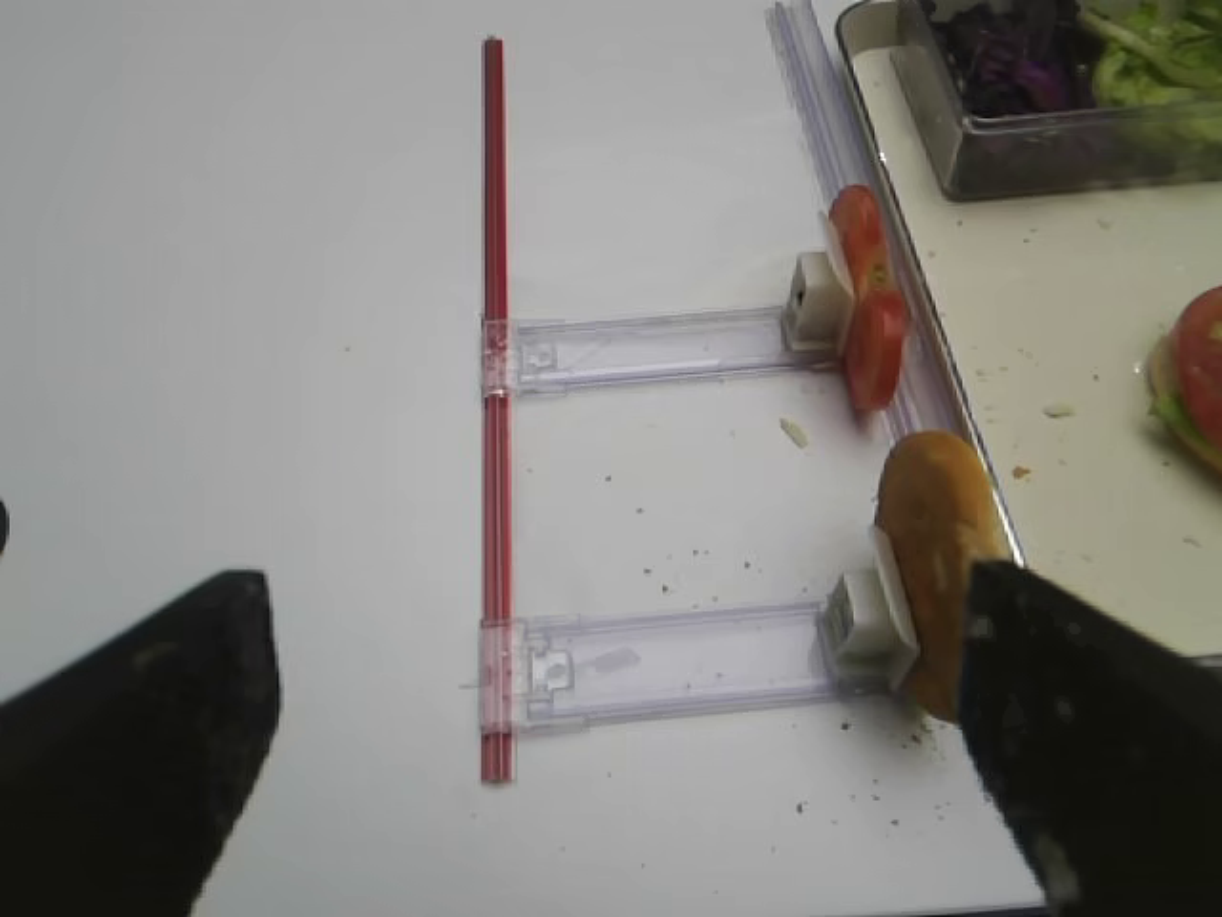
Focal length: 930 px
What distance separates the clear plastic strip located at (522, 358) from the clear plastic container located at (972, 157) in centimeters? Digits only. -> 22.4
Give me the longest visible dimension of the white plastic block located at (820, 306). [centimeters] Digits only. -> 4.1
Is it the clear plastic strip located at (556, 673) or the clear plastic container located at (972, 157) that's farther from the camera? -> clear plastic container
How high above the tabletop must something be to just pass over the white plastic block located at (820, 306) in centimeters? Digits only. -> 4.6
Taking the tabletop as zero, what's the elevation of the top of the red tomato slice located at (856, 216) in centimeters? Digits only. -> 6.2
